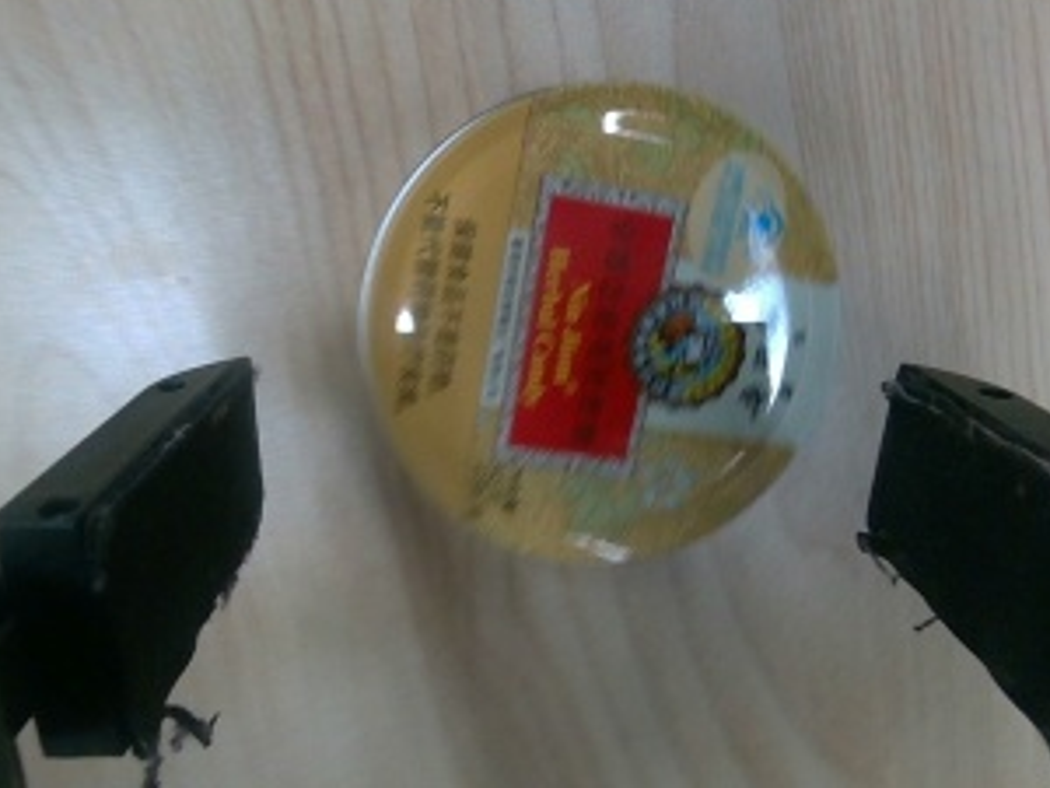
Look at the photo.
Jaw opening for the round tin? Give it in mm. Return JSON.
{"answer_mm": 69}
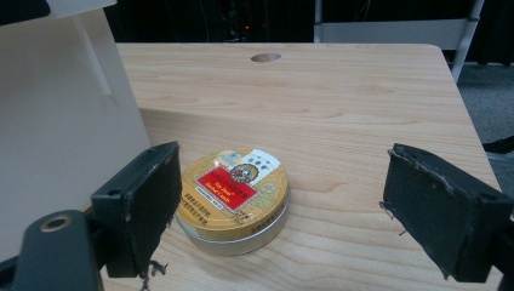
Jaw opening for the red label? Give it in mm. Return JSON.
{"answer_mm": 15}
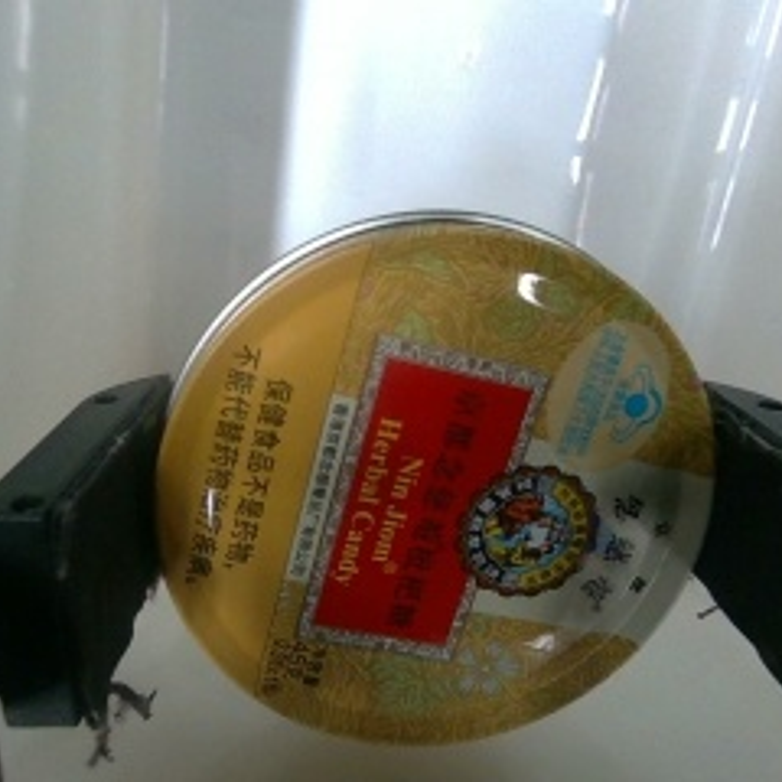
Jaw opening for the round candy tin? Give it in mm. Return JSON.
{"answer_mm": 66}
